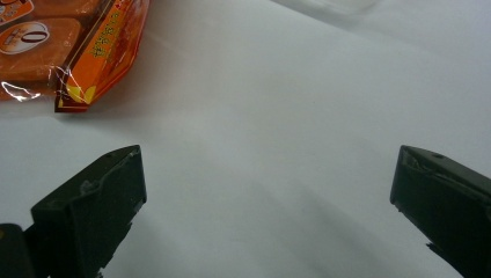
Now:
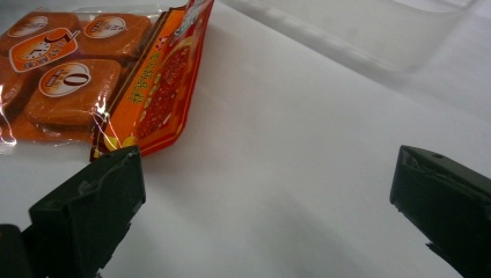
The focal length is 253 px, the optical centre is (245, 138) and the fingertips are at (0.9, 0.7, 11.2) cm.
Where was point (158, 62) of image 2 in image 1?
[118, 20]
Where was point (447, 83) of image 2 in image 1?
[396, 22]
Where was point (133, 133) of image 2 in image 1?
[96, 83]
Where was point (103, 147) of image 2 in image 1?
[67, 97]
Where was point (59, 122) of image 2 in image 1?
[20, 78]
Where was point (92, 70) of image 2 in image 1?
[50, 27]
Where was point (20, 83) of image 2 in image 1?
out of view
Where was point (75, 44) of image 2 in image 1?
[31, 5]
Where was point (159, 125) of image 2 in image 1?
[116, 65]
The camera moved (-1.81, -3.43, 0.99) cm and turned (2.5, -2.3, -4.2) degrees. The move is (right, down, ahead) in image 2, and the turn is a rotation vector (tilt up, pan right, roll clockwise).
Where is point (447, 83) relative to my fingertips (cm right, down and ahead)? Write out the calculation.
Match in image 1: (396, 22)
Lens distortion: small
With the camera's turn undone = (396, 22) rotated by (-2.5, 2.3, 4.2) degrees = (415, 44)
Parallax in y = 44 - 83 = -39 px
Pixels from centre = 44 - 138 = -94 px
Depth = (focal length * move down - pixels from centre * move ahead) / parallax = (253 * (-3.43) - (-94) * 0.99) / (-39) = (-867.79 - (-93.06)) / (-39) = -774.73 / (-39) = 19.9 cm
Right of the camera ~ 16.1 cm
Down from the camera ~ -4.4 cm
From the fingertips = (right, down, depth) - fingertips = (16.1, -4.4, 19.9) - (0.9, 0.7, 11.2) = (15.2, -5.1, 8.7) cm
If I closed now, would that point be between the fingertips? no
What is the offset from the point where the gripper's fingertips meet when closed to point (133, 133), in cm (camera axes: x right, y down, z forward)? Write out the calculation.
Match in image 1: (96, 83)
Lens distortion: small
With the camera's turn undone = (96, 83) rotated by (-2.5, 2.3, 4.2) degrees = (114, 85)
Parallax in y = 85 - 133 = -48 px
Pixels from centre = 85 - 138 = -53 px
Depth = (focal length * move down - pixels from centre * move ahead) / parallax = (253 * (-3.43) - (-53) * 0.99) / (-48) = (-867.79 - (-52.47)) / (-48) = -815.32 / (-48) = 17.0 cm
Right of the camera = (x - centre x) * depth / focal length = (133 - 245) * 17.0 / 253 = -7.5 cm
Down from the camera = (y - centre y) * depth / focal length = (133 - 138) * 17.0 / 253 = -0.3 cm
From the fingertips = (right, down, depth) - fingertips = (-7.5, -0.3, 17.0) - (0.9, 0.7, 11.2) = (-8.4, -1.0, 5.8) cm
If I closed now, would that point be between the fingertips? no
